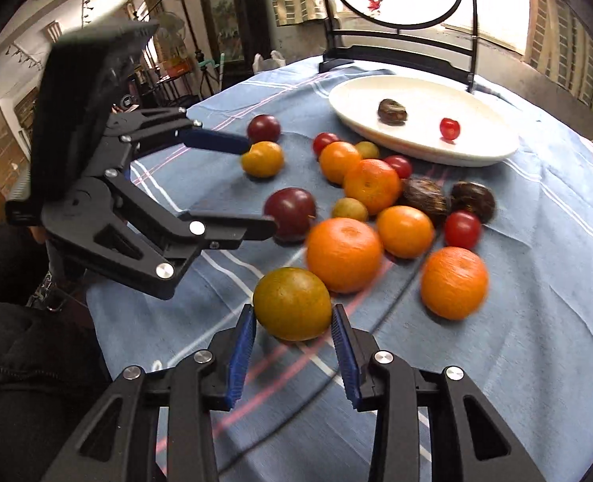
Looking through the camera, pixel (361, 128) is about 8.5 in away.
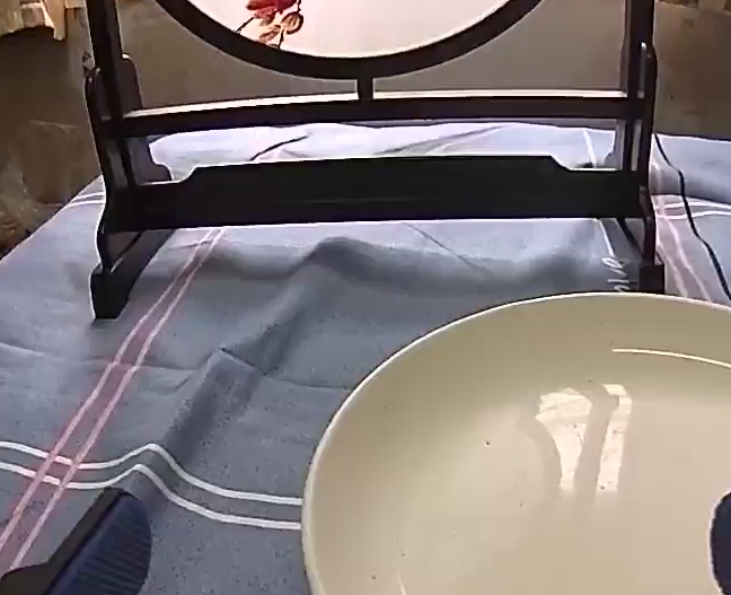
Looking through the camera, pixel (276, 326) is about 14.8 in away.
